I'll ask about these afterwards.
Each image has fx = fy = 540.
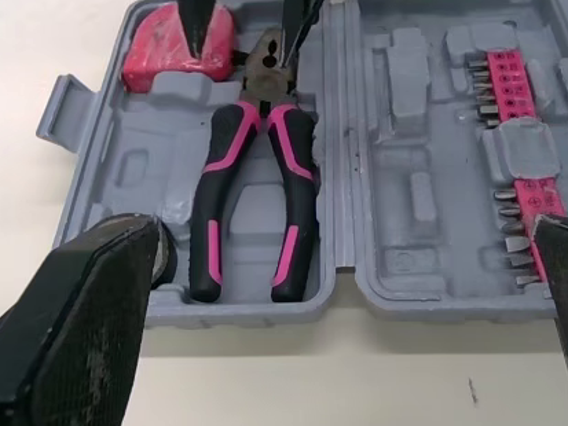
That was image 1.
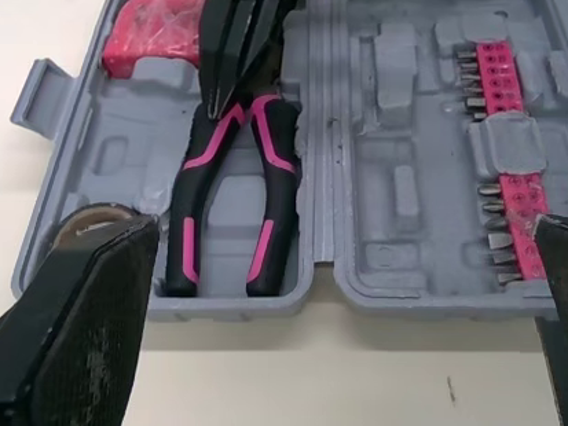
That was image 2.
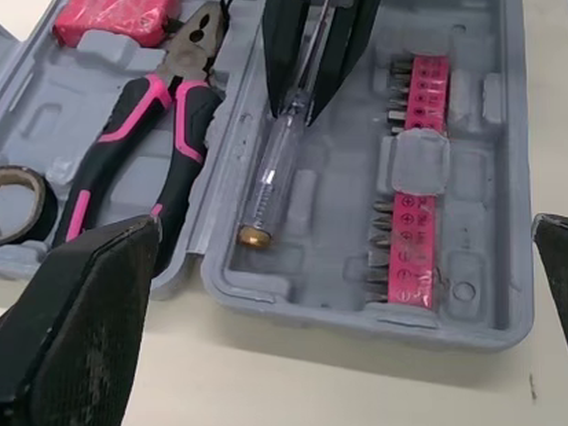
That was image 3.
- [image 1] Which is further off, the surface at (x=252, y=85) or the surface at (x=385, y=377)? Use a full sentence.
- Seen from the camera, of the surface at (x=252, y=85) and the surface at (x=385, y=377) the further one is the surface at (x=252, y=85).
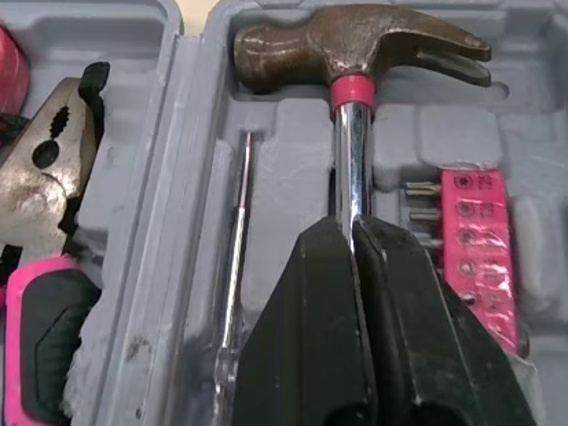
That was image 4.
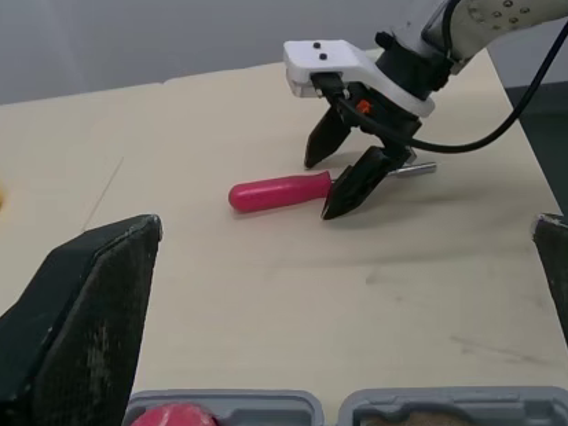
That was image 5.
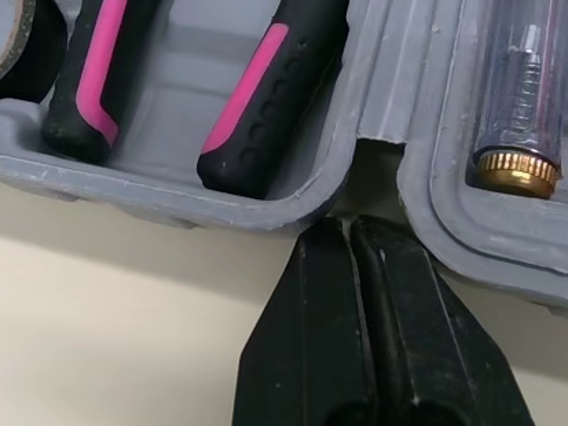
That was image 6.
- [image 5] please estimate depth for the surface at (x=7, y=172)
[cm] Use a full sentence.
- From the lens, the surface at (x=7, y=172) is about 58.9 centimeters away.
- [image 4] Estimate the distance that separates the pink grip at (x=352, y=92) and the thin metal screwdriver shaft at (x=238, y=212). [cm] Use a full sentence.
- The actual distance between the pink grip at (x=352, y=92) and the thin metal screwdriver shaft at (x=238, y=212) is close to 4.5 centimeters.
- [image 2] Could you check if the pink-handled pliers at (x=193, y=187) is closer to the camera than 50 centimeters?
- yes
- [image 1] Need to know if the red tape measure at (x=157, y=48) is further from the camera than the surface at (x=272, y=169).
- yes
